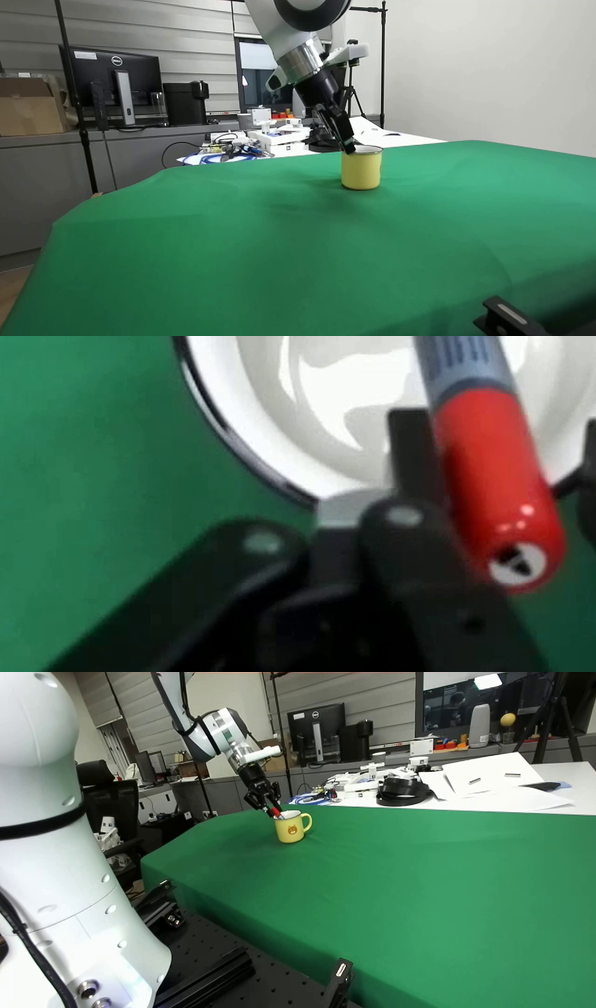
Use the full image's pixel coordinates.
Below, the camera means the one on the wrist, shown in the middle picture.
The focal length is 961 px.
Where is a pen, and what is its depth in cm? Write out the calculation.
Position in the image: (469, 368)
Endpoints: (427, 407), (513, 381)
Apparent size = sqrt((513 - 427)^2 + (407 - 381)^2) = 90 px
Real size: about 1.6 cm
Distance = focal length * real size / apparent size = 961 * 1.6 / 90 = 17.1 cm
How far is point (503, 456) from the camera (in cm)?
15.3
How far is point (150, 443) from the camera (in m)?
0.261
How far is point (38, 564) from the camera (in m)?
0.257
